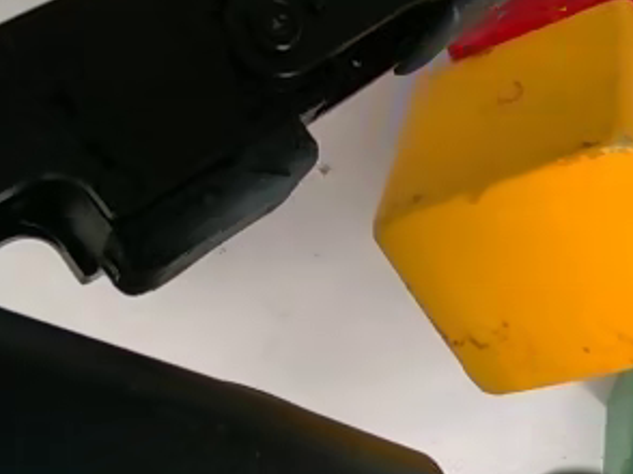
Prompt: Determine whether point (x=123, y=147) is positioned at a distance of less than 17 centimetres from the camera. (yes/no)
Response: Yes

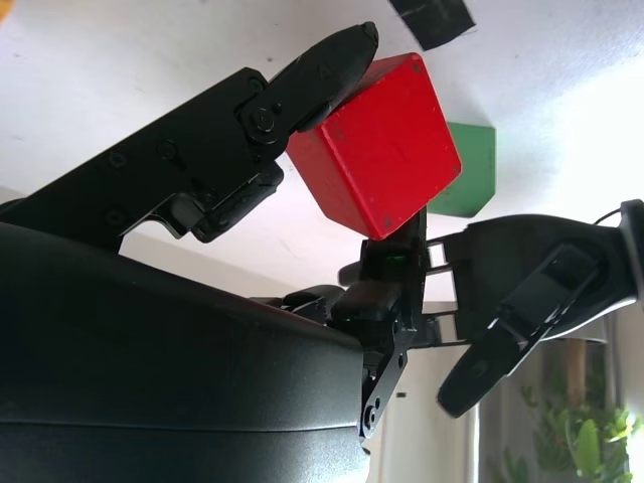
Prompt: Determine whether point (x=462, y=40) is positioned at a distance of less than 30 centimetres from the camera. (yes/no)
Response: Yes

